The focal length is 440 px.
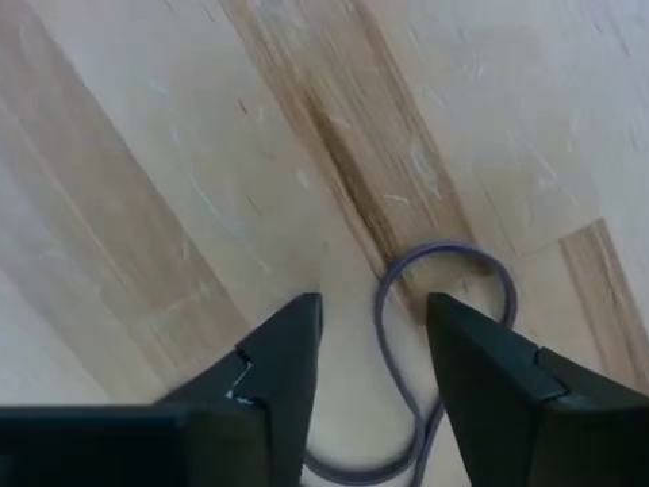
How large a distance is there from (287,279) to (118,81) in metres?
0.053

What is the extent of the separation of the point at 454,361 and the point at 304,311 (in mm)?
32

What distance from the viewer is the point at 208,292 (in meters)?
0.102

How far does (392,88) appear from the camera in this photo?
3.44 inches

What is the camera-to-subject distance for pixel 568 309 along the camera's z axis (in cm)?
10.2

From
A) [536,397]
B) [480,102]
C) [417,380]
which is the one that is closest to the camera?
[536,397]

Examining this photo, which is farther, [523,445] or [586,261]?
[586,261]

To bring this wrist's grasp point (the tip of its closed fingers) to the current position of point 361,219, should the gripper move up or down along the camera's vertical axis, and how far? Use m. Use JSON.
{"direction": "up", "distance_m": 0.023}

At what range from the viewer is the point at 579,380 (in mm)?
64

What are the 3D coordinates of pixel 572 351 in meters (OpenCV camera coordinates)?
(0.061, 0.026, 0.105)

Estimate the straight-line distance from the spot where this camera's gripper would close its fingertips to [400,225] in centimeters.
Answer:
2.5

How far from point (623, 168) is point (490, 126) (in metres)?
0.031

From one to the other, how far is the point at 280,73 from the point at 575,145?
0.063m

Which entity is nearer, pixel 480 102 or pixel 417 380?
pixel 480 102

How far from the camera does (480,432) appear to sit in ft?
0.255

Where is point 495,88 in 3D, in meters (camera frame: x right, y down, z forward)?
(0.035, -0.031, 0.087)

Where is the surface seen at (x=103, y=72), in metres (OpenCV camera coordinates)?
(-0.043, -0.033, 0.087)

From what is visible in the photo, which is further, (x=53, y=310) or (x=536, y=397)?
(x=53, y=310)

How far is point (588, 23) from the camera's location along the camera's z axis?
0.272 feet

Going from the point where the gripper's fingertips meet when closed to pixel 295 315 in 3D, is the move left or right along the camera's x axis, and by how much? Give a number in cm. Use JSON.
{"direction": "left", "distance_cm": 2.0}

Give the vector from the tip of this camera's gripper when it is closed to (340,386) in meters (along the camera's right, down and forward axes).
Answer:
(-0.011, 0.017, 0.000)

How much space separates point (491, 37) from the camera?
3.31 inches

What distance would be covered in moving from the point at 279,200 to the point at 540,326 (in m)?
0.068

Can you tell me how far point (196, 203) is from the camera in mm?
95

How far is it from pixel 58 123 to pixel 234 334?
0.190ft

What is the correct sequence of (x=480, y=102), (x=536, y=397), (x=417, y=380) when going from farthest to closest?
(x=417, y=380)
(x=480, y=102)
(x=536, y=397)

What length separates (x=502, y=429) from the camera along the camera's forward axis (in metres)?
0.070
